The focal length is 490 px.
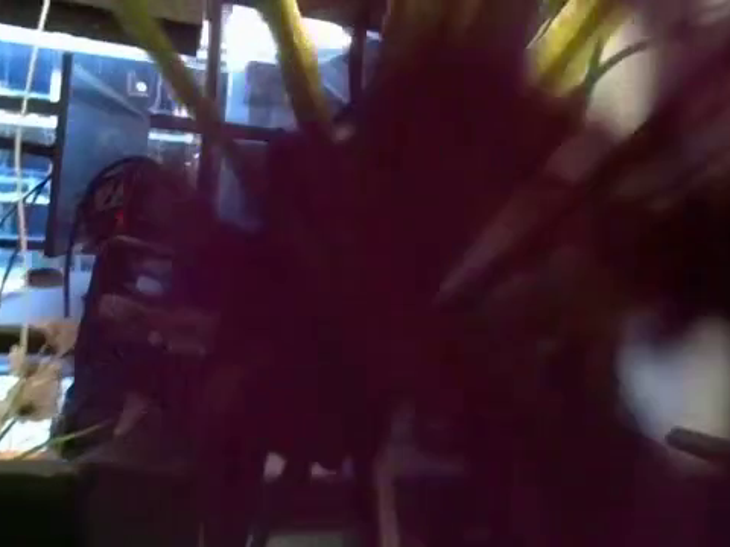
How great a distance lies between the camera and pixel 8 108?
2.677 meters

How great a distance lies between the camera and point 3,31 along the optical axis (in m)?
2.611

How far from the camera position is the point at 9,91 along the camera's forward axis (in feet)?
8.749

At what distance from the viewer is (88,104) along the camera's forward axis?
88.0cm

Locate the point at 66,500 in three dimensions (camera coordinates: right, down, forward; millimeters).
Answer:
(-22, 17, 35)

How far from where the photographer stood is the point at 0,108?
265.9 cm

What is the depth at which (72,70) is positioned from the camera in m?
0.806

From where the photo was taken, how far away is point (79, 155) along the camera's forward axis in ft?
2.885

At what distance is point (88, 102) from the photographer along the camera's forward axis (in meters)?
0.879

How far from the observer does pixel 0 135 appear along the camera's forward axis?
97.2 centimetres

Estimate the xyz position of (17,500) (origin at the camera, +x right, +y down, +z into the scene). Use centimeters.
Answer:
(-2.6, 1.7, 3.4)
